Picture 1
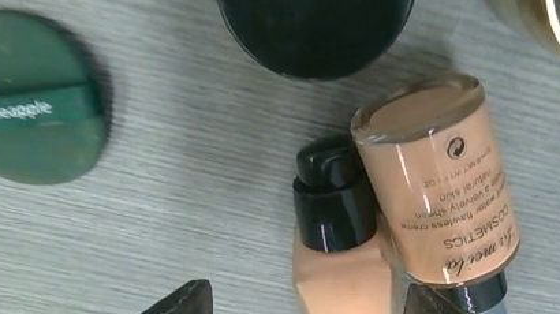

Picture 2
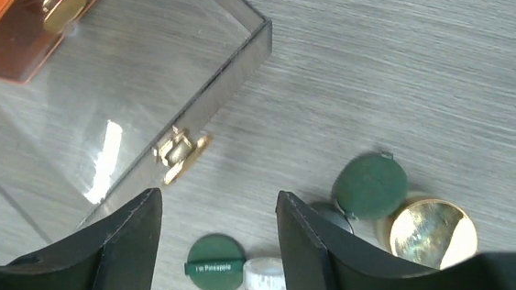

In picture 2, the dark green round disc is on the right.
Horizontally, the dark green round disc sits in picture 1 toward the left.
